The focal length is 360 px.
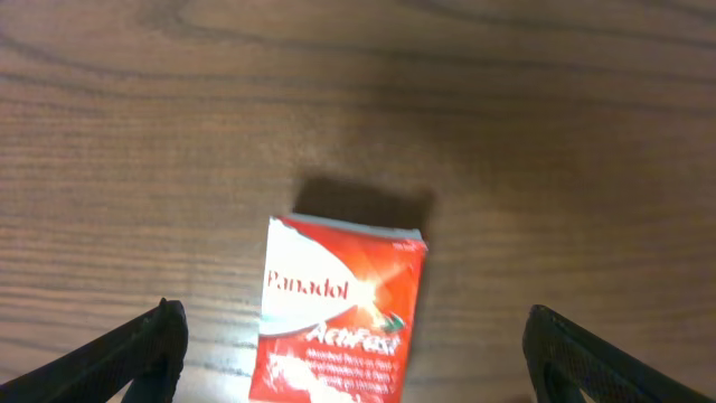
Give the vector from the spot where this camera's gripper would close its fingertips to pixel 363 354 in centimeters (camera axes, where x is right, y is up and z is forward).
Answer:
(0.4, -3.3, 6.6)

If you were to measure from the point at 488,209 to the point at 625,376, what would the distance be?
0.132 metres

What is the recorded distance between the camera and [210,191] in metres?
0.199

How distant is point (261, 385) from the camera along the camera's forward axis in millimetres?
164

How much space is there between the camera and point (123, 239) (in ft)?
0.665

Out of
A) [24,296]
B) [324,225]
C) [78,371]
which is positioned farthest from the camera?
[24,296]

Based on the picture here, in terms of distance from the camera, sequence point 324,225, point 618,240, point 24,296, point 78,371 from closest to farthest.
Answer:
1. point 78,371
2. point 324,225
3. point 618,240
4. point 24,296

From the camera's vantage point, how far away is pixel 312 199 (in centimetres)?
19.5

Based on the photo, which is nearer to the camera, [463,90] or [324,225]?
[324,225]

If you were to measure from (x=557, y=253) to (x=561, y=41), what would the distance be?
110mm

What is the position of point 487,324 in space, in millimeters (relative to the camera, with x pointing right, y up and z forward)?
(70, -65, 190)

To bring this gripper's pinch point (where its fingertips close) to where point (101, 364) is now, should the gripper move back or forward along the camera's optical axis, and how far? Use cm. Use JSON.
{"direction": "back", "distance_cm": 3.0}

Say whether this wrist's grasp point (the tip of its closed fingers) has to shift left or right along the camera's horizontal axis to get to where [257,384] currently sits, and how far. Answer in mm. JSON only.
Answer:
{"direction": "left", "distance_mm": 44}

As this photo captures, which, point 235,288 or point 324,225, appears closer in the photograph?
point 324,225

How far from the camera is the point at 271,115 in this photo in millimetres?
197

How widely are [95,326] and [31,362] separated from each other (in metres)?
0.044

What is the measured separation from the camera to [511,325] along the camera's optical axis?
0.189m

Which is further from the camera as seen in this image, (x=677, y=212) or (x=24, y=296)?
(x=24, y=296)

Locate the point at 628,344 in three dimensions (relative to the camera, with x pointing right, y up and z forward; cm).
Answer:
(14.1, -7.4, 18.5)

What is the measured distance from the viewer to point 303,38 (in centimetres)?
19.5

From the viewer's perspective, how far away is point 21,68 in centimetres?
20.6

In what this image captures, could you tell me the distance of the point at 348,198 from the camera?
0.636ft

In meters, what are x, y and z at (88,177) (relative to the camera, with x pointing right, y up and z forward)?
(-0.151, 0.013, 0.204)

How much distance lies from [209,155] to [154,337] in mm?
135

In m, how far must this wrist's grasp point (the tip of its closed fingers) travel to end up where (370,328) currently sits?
0.069

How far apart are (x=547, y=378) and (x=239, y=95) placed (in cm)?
18.5
